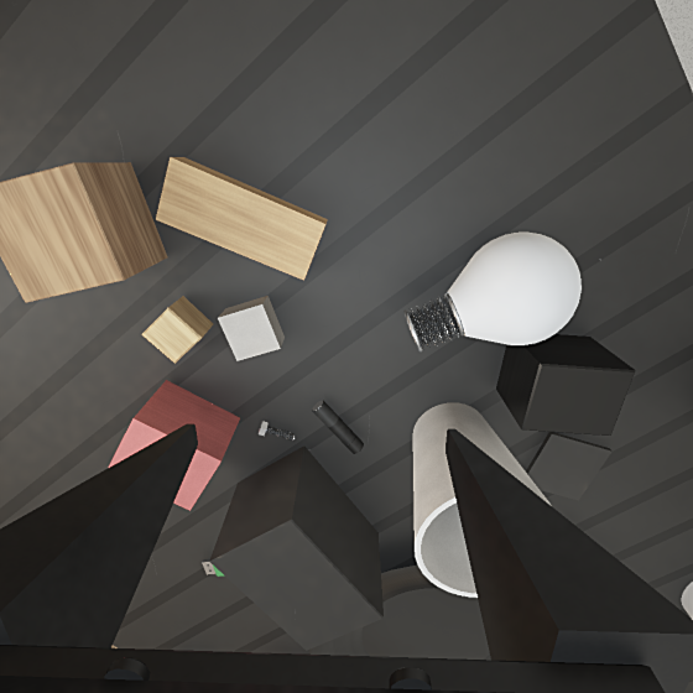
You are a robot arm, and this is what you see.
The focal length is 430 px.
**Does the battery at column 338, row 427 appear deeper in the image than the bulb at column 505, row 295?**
Yes

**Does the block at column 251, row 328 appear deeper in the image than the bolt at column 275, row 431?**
No

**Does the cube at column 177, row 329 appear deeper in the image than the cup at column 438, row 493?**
Yes

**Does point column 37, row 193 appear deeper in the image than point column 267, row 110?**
No

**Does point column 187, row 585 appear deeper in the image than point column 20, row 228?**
Yes

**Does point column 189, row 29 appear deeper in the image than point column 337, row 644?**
No

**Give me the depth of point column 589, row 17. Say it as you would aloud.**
Twenty-one centimetres

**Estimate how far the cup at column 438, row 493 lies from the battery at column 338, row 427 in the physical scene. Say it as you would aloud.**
Nine centimetres

